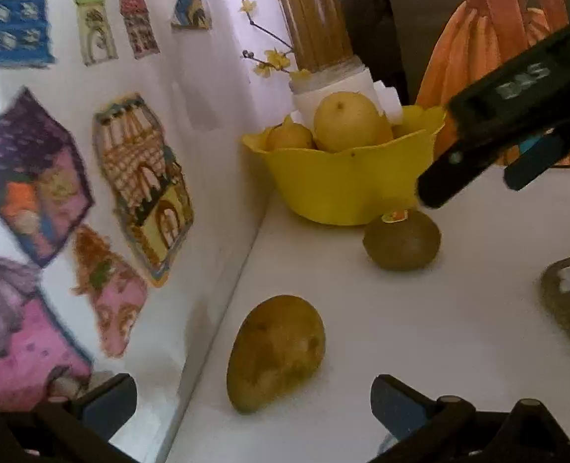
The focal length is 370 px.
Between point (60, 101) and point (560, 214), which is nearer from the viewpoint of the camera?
point (60, 101)

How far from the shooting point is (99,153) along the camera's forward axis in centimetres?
16.2

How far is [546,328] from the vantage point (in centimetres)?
20.0

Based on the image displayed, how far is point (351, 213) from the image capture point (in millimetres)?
341

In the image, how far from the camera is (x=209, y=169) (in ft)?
0.959

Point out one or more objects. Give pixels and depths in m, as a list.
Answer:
- mango (275,353): 0.186 m

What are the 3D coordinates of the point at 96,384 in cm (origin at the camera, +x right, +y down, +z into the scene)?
(-7.8, 6.2, 12.8)

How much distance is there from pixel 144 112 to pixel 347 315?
194mm

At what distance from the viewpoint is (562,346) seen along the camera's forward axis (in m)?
0.183

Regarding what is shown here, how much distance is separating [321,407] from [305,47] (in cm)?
41.0

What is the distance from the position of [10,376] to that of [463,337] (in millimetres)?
246

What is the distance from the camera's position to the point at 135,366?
155mm

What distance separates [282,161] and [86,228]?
216mm

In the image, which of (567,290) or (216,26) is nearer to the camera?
(567,290)

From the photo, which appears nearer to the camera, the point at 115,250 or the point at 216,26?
the point at 115,250

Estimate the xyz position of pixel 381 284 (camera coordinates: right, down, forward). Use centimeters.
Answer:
(7.7, 4.0, 28.3)

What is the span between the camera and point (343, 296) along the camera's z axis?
0.912ft

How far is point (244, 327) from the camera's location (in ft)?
0.661
